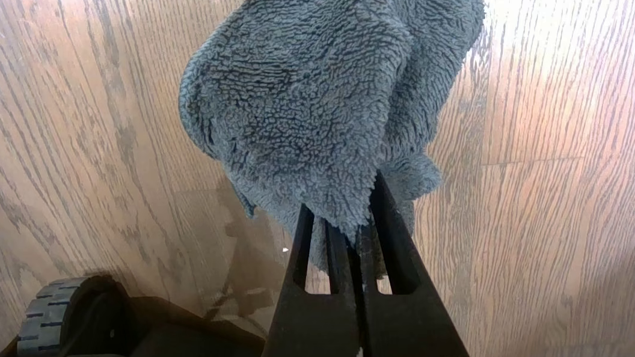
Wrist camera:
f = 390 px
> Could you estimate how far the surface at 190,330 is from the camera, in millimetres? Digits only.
543
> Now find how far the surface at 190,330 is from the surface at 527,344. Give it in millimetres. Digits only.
499
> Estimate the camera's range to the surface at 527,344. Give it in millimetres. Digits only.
573
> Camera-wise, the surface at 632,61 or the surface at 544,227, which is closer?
surface at 632,61
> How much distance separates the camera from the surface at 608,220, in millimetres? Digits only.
502
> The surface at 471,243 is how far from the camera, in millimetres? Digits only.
503
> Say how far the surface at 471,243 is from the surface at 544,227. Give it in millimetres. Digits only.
97
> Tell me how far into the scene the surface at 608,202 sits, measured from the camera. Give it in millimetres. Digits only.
492
